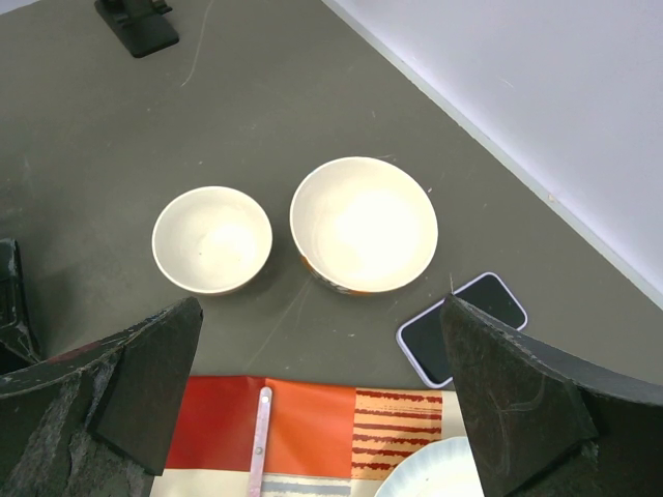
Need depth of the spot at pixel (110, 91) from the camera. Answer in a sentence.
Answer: Seen from the camera, the spot at pixel (110, 91) lies at a depth of 0.521m.
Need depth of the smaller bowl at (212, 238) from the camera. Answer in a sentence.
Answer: Seen from the camera, the smaller bowl at (212, 238) lies at a depth of 0.449m.
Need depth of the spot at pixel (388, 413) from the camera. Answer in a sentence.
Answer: Seen from the camera, the spot at pixel (388, 413) lies at a depth of 0.411m.
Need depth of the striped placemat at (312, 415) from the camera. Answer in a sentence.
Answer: Seen from the camera, the striped placemat at (312, 415) lies at a depth of 0.402m.
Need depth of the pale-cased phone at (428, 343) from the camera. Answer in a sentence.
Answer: Seen from the camera, the pale-cased phone at (428, 343) lies at a depth of 0.443m.
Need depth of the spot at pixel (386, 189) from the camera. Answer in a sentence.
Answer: Seen from the camera, the spot at pixel (386, 189) lies at a depth of 0.465m.
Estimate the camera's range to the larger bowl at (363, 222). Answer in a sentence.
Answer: From where the picture was taken, the larger bowl at (363, 222) is about 0.481m away.
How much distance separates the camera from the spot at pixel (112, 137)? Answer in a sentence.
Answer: The camera sees the spot at pixel (112, 137) at a depth of 0.496m.
